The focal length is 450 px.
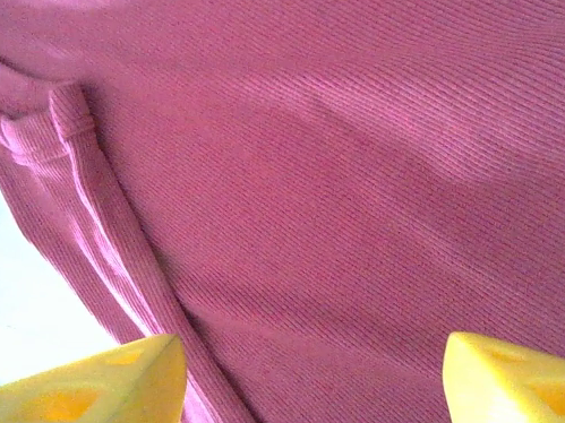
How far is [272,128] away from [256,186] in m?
0.022

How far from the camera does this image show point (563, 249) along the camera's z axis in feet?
0.402

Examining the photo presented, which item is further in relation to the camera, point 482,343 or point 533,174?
point 533,174

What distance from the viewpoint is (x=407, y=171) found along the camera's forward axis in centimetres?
13.8

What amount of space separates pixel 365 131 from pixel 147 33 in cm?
9.7

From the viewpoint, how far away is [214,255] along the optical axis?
0.580 ft

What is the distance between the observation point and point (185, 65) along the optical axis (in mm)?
168

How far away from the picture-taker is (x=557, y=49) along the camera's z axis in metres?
0.115

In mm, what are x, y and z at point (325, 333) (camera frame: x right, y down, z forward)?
(15, 42, 157)

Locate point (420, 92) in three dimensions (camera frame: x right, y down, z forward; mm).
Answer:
(42, -37, 132)

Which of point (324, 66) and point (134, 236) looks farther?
point (134, 236)

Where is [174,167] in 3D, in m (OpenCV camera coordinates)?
(-0.042, -0.017, 0.178)

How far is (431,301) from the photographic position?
143 millimetres

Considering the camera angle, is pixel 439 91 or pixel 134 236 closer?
pixel 439 91

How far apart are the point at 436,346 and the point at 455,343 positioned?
63 mm

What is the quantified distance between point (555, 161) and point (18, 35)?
0.741 ft

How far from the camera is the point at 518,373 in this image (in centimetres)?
7.0

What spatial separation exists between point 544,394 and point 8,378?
0.864 feet

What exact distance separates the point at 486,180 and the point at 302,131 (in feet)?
0.200

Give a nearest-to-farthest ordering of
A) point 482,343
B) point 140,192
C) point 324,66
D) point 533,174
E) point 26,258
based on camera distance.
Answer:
point 482,343 → point 533,174 → point 324,66 → point 140,192 → point 26,258

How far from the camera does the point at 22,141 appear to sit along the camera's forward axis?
21.4 cm

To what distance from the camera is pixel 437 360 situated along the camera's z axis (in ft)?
0.468

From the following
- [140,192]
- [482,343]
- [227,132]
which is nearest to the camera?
[482,343]
